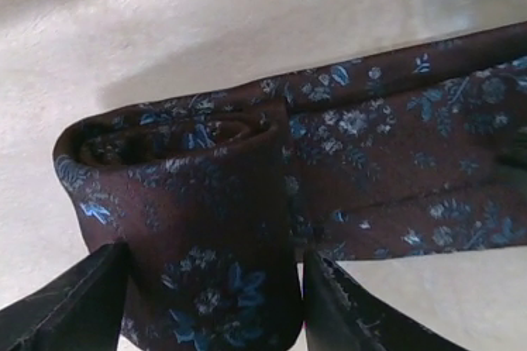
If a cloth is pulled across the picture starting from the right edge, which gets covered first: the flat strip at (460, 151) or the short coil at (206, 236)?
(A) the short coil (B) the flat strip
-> B
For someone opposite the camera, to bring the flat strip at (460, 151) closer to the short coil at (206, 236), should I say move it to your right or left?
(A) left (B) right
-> B
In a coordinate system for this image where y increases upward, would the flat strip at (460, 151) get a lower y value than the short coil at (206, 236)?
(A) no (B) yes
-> A
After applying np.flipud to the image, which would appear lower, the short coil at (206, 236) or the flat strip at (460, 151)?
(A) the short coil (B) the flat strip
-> B
